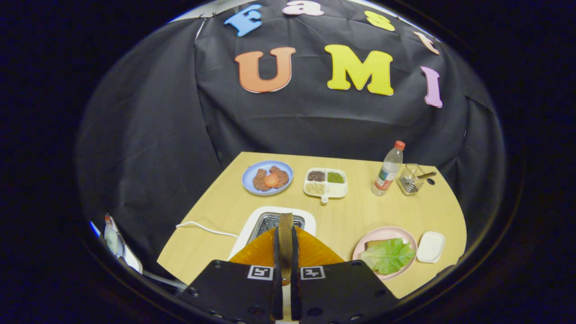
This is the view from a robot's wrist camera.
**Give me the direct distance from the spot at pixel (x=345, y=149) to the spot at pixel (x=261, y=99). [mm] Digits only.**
550

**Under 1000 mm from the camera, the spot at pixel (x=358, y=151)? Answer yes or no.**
Yes.

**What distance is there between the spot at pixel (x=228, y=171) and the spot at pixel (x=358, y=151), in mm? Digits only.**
703

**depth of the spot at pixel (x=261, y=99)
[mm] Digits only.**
650

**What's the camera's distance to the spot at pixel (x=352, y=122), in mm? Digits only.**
677

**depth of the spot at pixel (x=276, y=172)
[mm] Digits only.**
583

